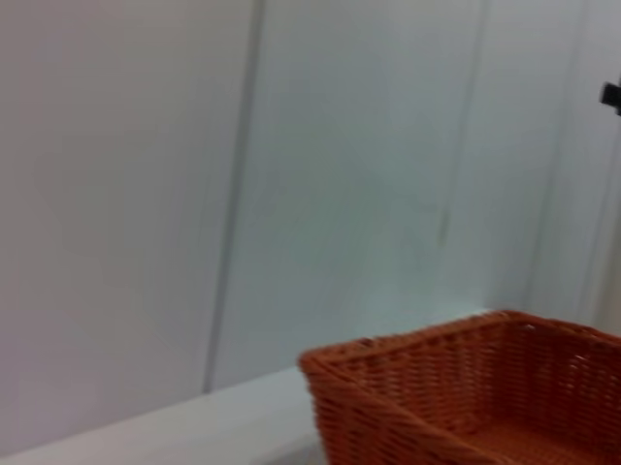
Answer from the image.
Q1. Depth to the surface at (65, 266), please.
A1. 39.1cm.

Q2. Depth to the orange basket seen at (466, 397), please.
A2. 53.5cm.

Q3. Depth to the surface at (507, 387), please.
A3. 56.6cm.

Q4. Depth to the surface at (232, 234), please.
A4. 48.7cm.

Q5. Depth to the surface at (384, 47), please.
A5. 56.4cm.

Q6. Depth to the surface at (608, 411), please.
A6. 52.8cm.

